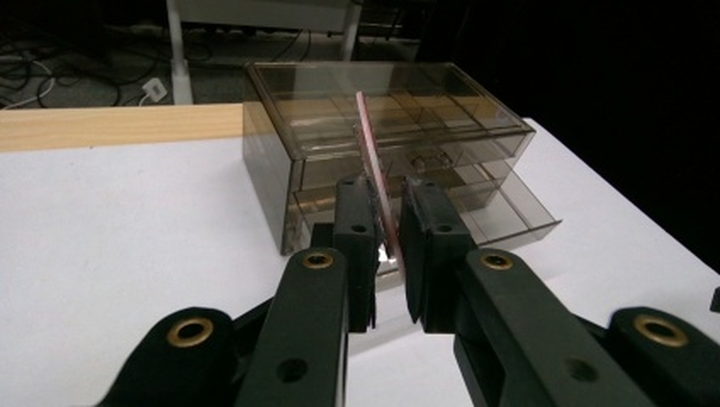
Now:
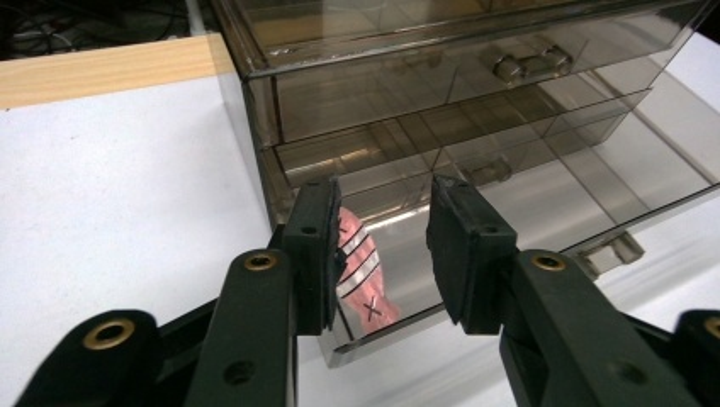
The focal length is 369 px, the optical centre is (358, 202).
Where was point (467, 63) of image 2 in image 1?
[398, 158]
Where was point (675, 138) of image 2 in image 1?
[517, 207]
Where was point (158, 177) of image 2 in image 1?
[200, 203]
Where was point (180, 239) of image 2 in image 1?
[218, 243]
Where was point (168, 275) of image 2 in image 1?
[211, 264]
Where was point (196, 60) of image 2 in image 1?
[215, 122]
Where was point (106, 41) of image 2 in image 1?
[87, 74]
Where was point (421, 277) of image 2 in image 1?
hidden
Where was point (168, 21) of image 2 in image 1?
[151, 64]
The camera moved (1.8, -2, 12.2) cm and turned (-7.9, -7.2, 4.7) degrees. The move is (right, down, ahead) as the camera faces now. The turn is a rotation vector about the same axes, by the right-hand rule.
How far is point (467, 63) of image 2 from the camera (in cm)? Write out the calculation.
Match in image 1: (398, 158)
Lens distortion: small
Corrected for the turn = (398, 158) rotated by (7.9, 7.2, -4.7) degrees = (441, 98)
Disparity in y = 98 − 63 = 35 px
Pixels from centre = 98 − 202 = -104 px
Depth = (focal length × move down − pixels from centre × move ahead) / disparity = (369 × (-2) − (-104) × 12.2) / 35 = (-738 − (-1268.8)) / 35 = 530.8 / 35 = 15.2 cm
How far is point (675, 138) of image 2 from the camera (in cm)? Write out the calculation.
Match in image 1: (517, 207)
Lens distortion: small
Corrected for the turn = (517, 207) rotated by (7.9, 7.2, -4.7) degrees = (575, 138)
Disparity in x = 575 − 675 = -100 px
Pixels from centre = 575 − 358 = 217 px
Depth = (focal length × move right − pixels from centre × move ahead) / disparity = (369 × 1.8 − 217 × 12.2) / (-100) = (664.2 − 2647.4) / (-100) = -1983.2 / (-100) = 19.8 cm
